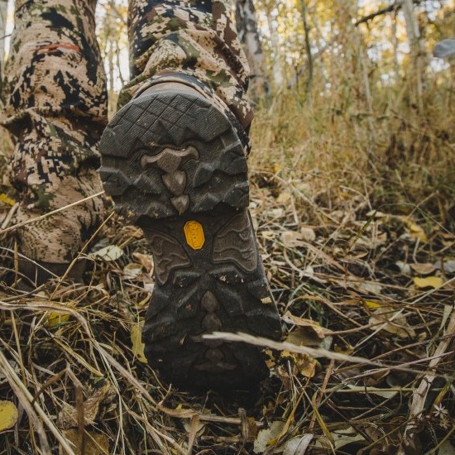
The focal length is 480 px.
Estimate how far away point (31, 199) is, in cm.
59.7
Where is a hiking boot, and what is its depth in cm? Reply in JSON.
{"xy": [193, 236], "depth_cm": 45.9}
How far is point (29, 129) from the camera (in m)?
0.615
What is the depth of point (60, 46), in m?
0.617
